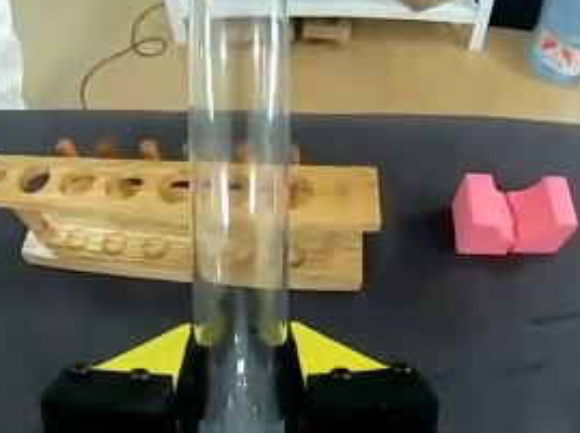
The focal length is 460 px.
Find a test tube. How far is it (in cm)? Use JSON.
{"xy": [242, 199], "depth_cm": 9.3}
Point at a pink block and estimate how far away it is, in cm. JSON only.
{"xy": [481, 210], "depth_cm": 26.6}
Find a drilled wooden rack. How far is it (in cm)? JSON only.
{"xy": [113, 216], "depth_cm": 23.8}
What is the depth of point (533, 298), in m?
0.260
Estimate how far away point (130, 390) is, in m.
0.072
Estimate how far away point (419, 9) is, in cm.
146.4
